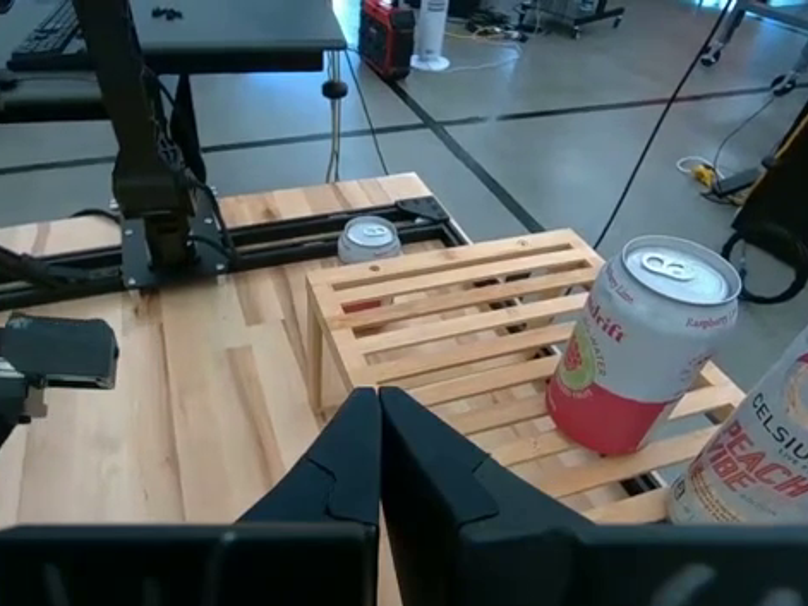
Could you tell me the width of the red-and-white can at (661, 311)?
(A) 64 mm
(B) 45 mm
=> A
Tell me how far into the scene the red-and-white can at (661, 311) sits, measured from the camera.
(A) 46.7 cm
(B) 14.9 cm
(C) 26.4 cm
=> C
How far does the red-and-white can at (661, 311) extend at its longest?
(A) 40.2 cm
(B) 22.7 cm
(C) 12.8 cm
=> C
